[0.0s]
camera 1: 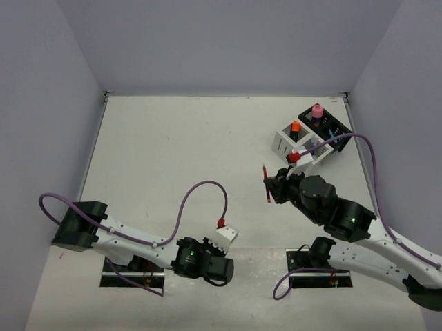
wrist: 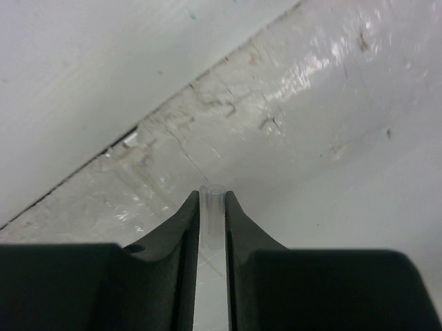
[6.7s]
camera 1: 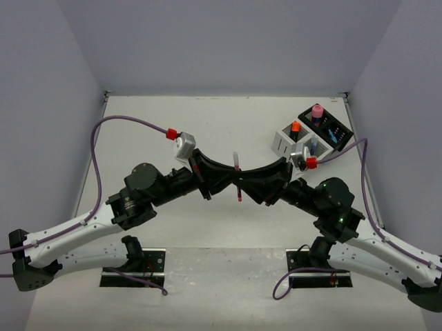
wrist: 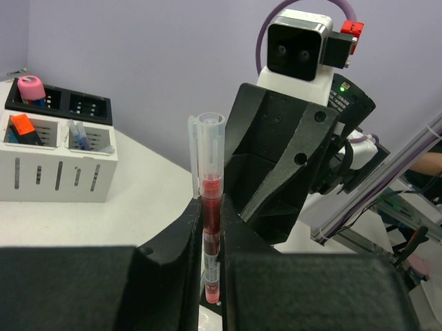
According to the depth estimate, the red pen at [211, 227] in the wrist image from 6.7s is 5.6 inches from the camera.
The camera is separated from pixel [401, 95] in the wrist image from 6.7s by 23.3 inches.
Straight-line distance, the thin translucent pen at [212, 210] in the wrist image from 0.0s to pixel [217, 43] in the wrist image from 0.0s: 3.9 inches.
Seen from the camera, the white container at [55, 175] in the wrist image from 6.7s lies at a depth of 19.2 inches.
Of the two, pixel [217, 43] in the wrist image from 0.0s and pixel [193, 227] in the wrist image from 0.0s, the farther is pixel [217, 43] in the wrist image from 0.0s.
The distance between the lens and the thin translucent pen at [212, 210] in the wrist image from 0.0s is 6.8 inches.
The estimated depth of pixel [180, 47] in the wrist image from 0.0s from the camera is 6.0 inches.
